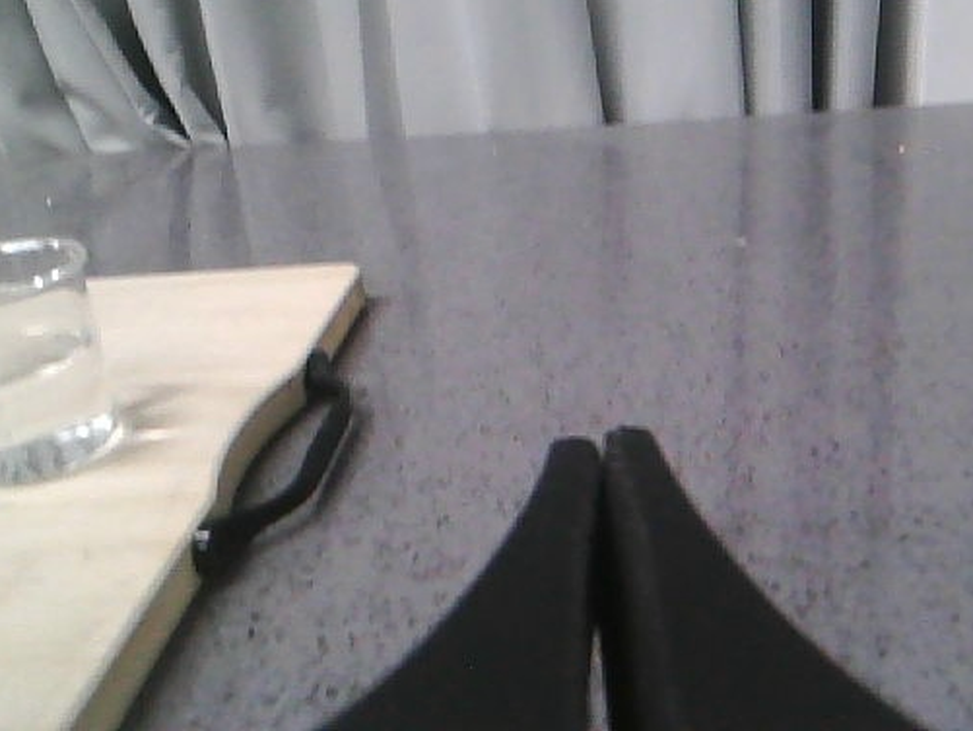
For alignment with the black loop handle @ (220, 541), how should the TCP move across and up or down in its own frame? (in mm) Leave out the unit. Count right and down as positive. [-102, 92]
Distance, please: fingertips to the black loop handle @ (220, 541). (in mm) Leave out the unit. 178
